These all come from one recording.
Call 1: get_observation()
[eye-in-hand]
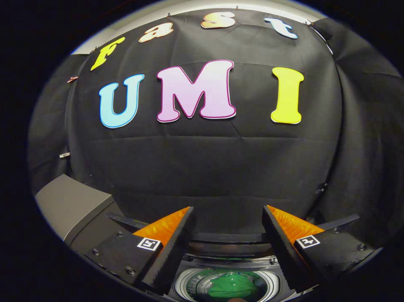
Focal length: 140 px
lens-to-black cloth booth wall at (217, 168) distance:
0.62 m
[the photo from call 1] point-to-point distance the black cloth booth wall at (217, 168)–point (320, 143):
0.56 m
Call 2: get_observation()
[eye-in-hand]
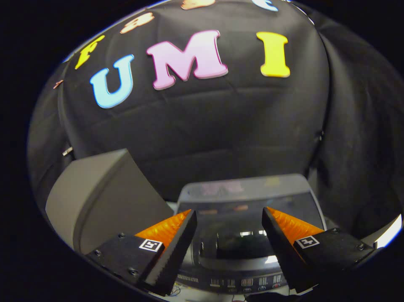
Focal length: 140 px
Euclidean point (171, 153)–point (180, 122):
0.20 m
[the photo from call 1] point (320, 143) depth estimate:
0.52 m
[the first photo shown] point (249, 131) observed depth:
0.56 m
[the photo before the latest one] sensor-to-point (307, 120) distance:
0.50 m
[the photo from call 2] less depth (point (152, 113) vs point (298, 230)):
point (298, 230)
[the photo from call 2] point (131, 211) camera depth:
0.22 m
